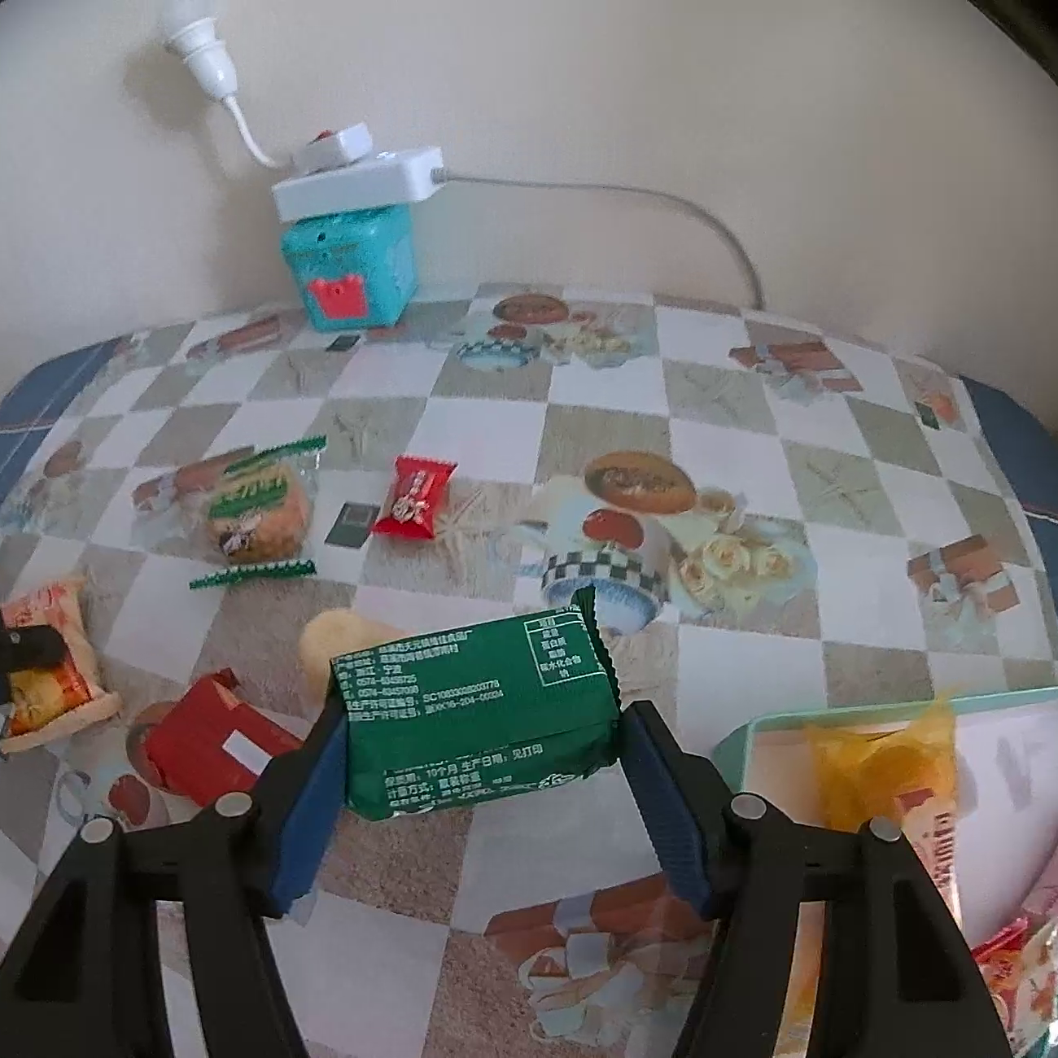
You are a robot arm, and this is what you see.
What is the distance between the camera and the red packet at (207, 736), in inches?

5.9 in

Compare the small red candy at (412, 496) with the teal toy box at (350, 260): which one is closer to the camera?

The small red candy

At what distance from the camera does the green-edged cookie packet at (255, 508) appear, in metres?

0.209 m

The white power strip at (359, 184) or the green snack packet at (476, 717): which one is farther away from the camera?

The white power strip

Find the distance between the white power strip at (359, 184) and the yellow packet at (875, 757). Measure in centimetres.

38.0 cm

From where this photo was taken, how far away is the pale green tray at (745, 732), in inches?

5.2 in

